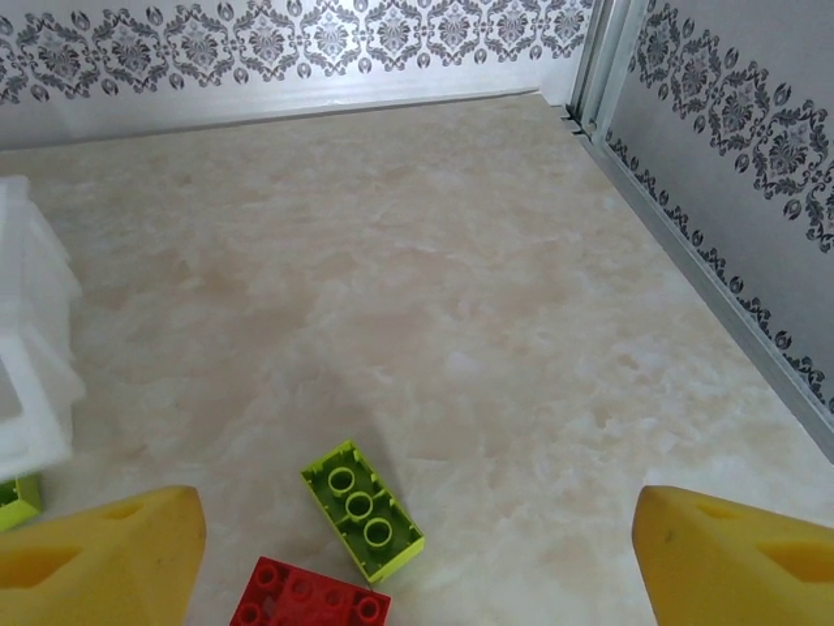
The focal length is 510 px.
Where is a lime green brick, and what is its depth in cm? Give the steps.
Pixel: (374, 527)
Opposite edges: (326, 454), (400, 566)
Span in pixels = sqrt((400 - 326)^2 + (566 - 454)^2) = 134 px
Actual span ≈ 6.6 cm
Distance = focal length * actual span / span in pixels = 510 * 6.6 / 134 = 25.1 cm
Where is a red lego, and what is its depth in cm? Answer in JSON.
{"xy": [284, 594], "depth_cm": 22.3}
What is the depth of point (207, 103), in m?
0.50
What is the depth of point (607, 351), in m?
0.34
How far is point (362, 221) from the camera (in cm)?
41.7
